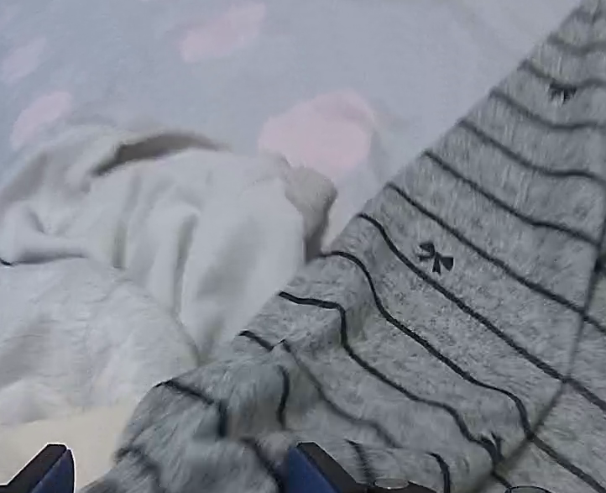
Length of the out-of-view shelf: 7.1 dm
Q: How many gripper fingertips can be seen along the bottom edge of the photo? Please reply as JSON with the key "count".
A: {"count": 2}
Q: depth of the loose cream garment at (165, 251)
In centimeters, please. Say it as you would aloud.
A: thirty centimetres
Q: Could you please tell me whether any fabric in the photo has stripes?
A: Yes, the grey fabric has dark stripes.
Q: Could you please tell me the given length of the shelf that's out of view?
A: 7.1 dm
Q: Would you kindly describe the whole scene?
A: A grey fabric item with dark stripes and small bow motifs lies on the right, beside a crumpled off-white cloth on the left. Behind them is a pale surface with soft pink patches. The tips of a gripper are visible at the bottom edge.
